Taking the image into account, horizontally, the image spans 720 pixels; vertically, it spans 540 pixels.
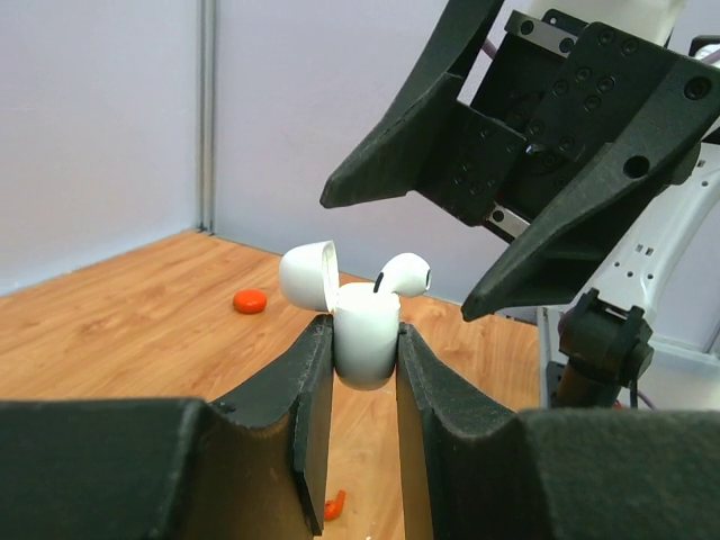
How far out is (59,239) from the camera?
2.219 feet

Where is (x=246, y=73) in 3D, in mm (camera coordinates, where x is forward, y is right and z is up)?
(860, -236, 394)

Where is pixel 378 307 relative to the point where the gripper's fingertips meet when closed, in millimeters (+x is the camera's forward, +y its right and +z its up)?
(-23, 4, 9)

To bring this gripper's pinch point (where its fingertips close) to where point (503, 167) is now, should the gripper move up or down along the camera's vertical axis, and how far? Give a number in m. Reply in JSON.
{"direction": "up", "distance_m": 0.068}

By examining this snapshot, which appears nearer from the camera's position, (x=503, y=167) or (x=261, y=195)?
(x=503, y=167)

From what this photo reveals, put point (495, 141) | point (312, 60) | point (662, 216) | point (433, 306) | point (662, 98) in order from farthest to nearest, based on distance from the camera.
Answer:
point (312, 60) > point (433, 306) > point (662, 216) > point (495, 141) > point (662, 98)

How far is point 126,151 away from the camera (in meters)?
0.75

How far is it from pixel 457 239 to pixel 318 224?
0.29 metres

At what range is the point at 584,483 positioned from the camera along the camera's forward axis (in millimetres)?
30

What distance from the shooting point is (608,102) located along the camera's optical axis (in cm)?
17.6

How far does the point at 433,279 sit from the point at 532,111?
68.1 centimetres

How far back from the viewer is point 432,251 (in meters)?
0.86

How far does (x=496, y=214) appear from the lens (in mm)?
217

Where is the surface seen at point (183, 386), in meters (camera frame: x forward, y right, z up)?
(0.480, -0.201, -0.123)

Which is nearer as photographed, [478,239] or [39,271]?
[39,271]

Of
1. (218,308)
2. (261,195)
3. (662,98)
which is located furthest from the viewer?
(261,195)

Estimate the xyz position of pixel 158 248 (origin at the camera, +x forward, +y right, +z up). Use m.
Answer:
(0.810, -0.387, 0.048)

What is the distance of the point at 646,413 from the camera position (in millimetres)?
34

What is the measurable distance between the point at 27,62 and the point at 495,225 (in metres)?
0.67

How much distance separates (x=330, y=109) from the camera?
83.0 cm

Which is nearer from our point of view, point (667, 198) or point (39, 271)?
point (667, 198)

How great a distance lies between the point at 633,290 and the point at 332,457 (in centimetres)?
35.1

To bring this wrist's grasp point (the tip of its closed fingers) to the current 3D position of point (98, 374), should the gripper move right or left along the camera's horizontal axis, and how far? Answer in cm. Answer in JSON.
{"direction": "left", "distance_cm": 29.4}

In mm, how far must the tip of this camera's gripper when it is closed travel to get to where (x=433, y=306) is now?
618

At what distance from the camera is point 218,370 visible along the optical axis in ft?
1.68

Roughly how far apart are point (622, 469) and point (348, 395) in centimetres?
49.5

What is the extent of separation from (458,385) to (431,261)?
2.575 feet
